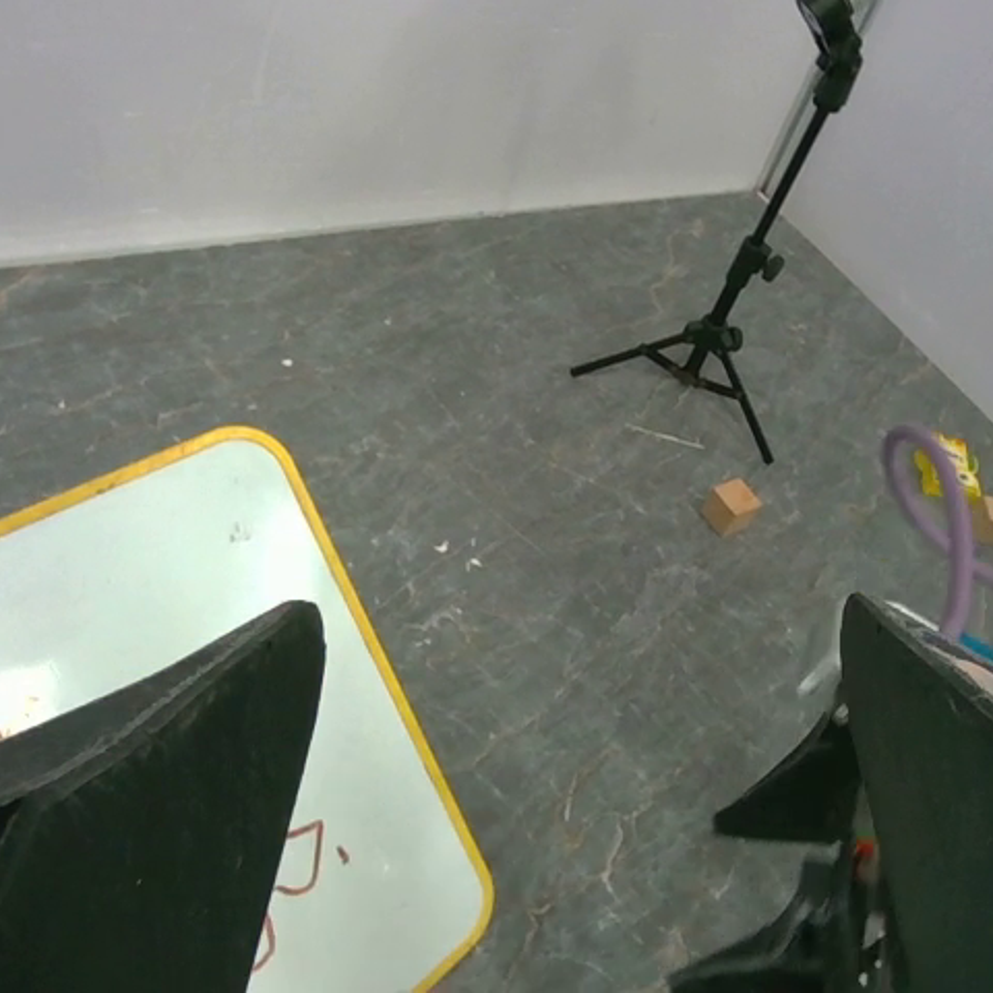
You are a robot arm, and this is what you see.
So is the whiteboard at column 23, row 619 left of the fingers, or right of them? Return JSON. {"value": "left"}
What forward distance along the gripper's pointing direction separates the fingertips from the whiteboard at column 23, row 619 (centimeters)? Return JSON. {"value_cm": 9.4}
